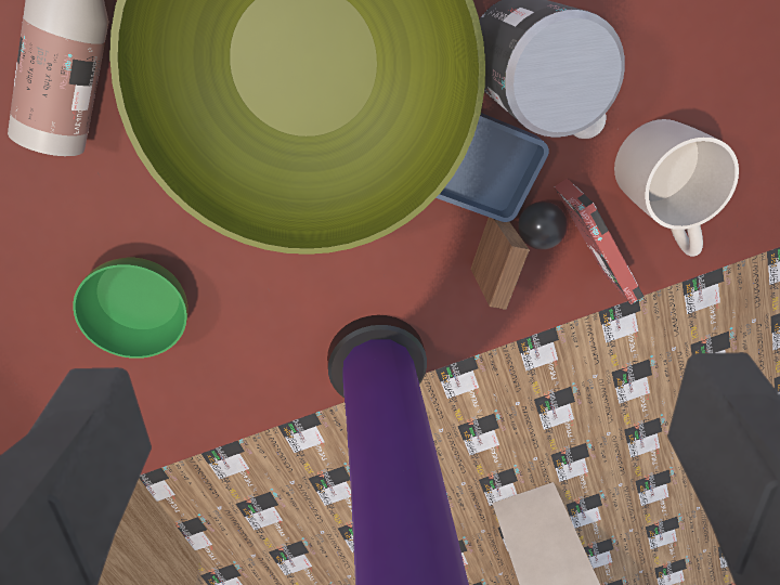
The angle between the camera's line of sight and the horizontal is 60°.
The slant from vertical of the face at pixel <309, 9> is 90°.
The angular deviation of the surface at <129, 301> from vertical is 90°.
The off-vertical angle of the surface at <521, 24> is 0°.
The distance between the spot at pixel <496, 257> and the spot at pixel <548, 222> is 5 cm.
